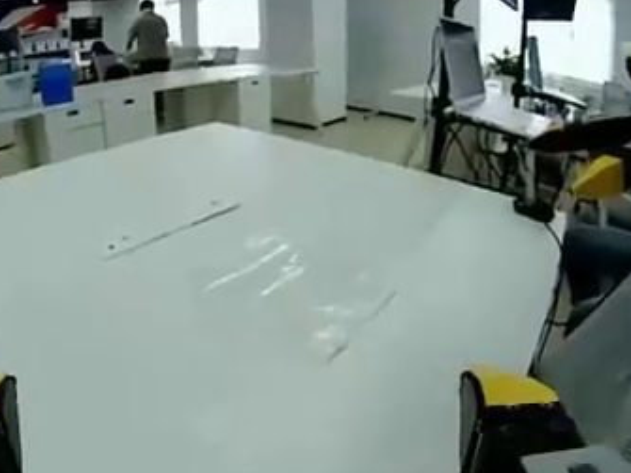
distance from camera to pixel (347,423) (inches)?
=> Roughly 13.7 in from the viewpoint.
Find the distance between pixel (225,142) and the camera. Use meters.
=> That's 1.180 m.
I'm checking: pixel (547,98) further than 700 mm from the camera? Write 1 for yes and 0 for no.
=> 1
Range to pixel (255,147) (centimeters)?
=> 113.7 cm or so.
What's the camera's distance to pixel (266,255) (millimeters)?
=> 608 mm.
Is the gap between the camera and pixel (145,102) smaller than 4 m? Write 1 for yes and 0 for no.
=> 1
